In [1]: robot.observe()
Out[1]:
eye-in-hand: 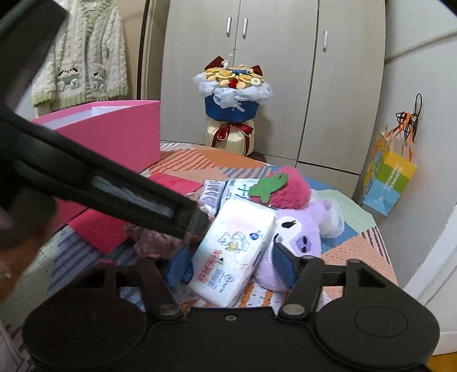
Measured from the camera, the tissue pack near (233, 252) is 6 in away.
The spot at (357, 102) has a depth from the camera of 30 in.
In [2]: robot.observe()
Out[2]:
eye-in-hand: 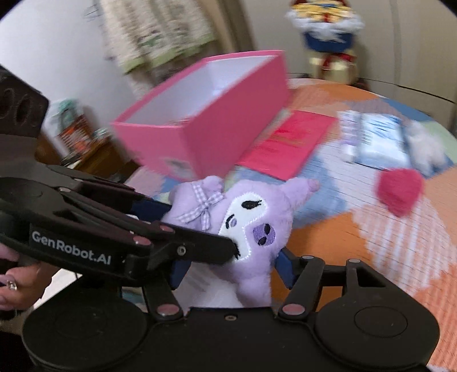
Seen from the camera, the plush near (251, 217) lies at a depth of 5 in.
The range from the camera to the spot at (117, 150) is 44 in.
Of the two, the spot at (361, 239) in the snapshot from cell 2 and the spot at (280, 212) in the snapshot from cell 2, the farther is the spot at (361, 239) in the snapshot from cell 2.
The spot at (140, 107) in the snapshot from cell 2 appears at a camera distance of 14 in.
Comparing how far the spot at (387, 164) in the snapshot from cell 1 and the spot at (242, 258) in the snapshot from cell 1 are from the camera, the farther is the spot at (387, 164) in the snapshot from cell 1.
